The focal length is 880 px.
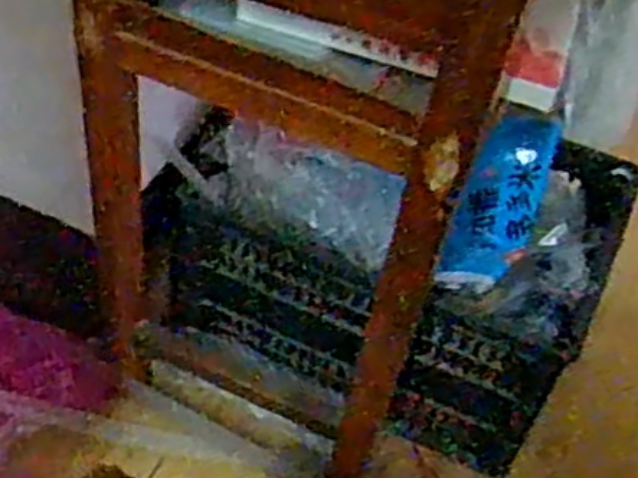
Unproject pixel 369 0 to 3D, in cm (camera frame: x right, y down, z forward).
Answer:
(3.4, -16.4, 61.8)

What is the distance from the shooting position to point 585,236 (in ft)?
3.246

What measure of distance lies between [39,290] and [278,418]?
34.2 cm

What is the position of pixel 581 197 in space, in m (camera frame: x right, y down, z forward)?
(0.289, -0.044, 0.994)

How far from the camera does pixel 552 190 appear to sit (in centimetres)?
100.3

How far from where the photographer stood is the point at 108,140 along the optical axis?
0.823 meters

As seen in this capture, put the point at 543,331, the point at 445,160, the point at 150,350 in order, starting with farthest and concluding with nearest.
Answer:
the point at 150,350 > the point at 543,331 > the point at 445,160

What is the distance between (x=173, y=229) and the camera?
1065mm

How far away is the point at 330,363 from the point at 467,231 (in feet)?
0.745

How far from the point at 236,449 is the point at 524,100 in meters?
0.600

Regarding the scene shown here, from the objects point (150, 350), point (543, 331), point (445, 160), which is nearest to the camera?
point (445, 160)

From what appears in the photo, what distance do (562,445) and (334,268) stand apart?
0.306 metres

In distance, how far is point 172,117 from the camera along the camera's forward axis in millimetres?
993

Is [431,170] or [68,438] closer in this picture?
[431,170]

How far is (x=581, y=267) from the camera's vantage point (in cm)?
98.3

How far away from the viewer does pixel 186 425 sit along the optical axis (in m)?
1.085

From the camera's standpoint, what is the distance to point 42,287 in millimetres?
1080

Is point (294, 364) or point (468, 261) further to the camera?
point (294, 364)

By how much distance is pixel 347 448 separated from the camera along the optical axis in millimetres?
1050

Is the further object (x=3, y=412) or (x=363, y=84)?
(x=3, y=412)

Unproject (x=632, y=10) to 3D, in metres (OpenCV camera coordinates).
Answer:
(0.316, -0.229, 0.922)

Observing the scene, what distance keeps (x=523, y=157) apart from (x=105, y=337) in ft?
1.745

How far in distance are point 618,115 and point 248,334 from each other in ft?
1.646
